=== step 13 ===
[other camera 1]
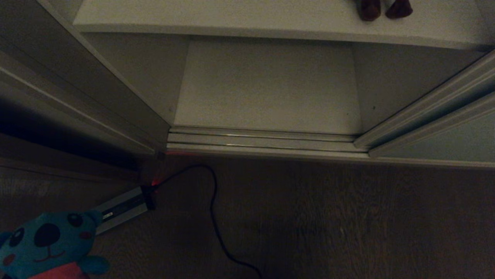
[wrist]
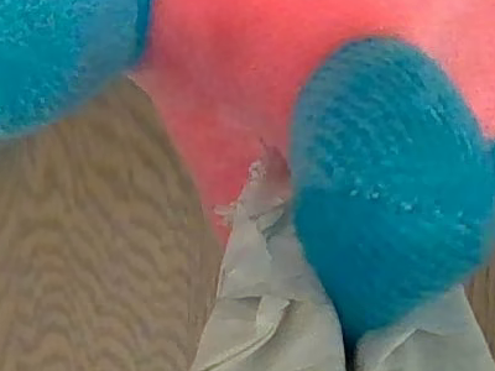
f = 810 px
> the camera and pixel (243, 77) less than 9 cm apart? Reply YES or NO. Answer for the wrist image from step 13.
NO
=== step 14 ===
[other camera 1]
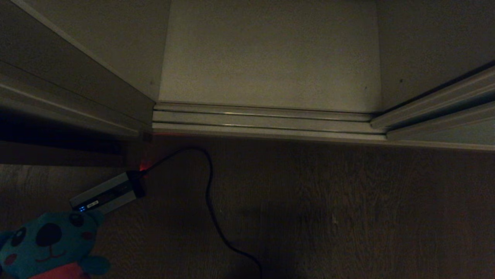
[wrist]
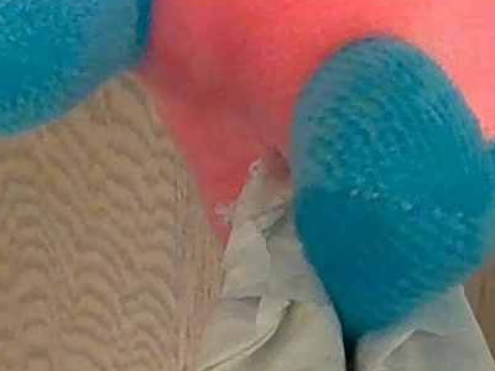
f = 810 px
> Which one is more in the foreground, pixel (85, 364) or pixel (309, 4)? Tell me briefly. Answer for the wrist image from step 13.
Pixel (309, 4) is the nearer one.
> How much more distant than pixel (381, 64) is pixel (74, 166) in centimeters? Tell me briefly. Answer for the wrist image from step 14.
44.9 cm farther.
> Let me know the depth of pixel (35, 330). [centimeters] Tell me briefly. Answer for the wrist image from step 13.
Approximately 61.0 cm.
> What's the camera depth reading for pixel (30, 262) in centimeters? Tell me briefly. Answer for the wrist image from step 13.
Roughly 61.2 cm from the viewpoint.
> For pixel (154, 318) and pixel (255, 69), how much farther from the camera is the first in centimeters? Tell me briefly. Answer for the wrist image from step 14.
The gap is 44.0 cm.
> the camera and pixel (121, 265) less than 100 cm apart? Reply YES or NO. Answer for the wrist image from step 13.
YES
